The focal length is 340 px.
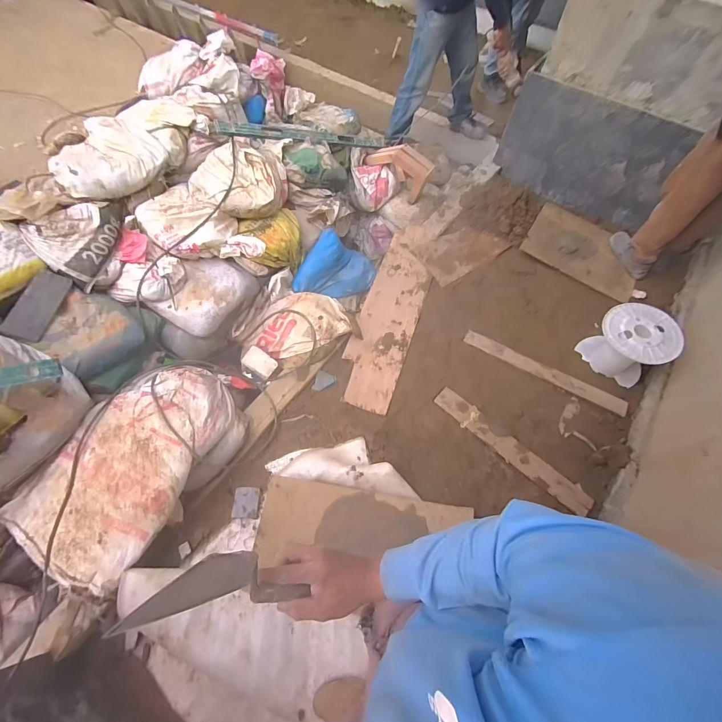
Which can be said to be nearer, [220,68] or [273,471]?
[273,471]

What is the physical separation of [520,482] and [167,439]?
1.417 m

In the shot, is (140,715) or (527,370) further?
(527,370)

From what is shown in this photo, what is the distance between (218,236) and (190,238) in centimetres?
11.7

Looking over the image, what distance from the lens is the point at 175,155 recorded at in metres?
1.572

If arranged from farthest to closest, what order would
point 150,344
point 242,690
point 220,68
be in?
point 220,68
point 150,344
point 242,690

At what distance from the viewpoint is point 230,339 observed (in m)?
1.712

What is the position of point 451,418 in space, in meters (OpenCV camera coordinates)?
(0.417, 0.264, 1.581)

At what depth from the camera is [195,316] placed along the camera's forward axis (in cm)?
147.8

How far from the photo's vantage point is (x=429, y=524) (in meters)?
1.337

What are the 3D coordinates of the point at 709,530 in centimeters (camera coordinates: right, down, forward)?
(108.7, 52.8, 107.0)

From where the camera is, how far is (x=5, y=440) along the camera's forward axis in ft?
3.565

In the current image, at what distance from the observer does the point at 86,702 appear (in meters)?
1.102

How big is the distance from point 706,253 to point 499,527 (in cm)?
253.1

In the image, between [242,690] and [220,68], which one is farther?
[220,68]

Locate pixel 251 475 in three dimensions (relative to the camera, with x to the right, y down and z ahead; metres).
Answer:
(-0.460, 0.484, 1.445)

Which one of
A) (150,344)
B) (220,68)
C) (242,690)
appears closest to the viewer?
(242,690)

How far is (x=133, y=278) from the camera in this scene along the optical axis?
1.465 meters

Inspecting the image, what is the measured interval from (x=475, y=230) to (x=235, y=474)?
76.51 inches

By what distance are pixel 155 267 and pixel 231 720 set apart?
65.69 inches

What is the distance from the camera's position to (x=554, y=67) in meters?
2.038

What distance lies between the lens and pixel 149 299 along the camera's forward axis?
1.459m

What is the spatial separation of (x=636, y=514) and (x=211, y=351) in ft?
6.300
